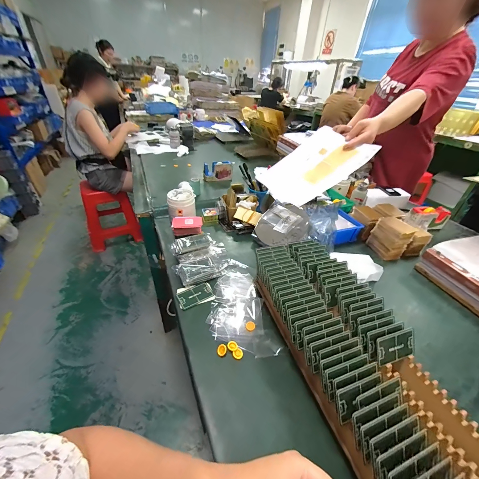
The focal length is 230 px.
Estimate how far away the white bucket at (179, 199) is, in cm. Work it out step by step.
Edges: (181, 182), (181, 216)
Real span: about 12.6 cm
Span in the image = 216 - 182 = 34 px
Distance = focal length * real span / span in the image = 230 * 12.6 / 34 = 85.2 cm
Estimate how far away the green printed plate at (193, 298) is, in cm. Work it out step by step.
Edges: (177, 301), (212, 288)
Real span: about 9.2 cm
Span in the image = sqrt((212 - 177)^2 + (301 - 288)^2) = 37 px
Distance = focal length * real span / span in the image = 230 * 9.2 / 37 = 57.2 cm
